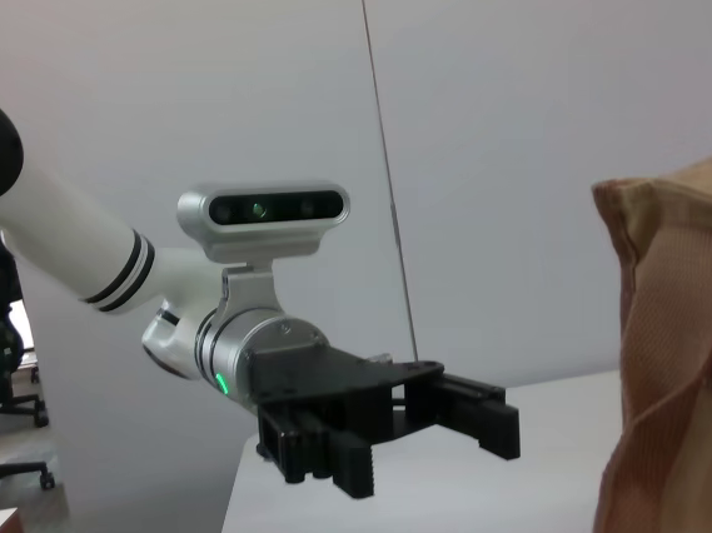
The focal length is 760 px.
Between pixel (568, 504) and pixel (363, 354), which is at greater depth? Pixel (363, 354).
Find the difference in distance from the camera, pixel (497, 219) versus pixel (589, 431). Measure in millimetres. Around 118mm.
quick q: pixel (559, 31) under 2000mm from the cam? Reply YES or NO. YES.
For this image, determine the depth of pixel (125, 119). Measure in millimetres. Around 797mm.
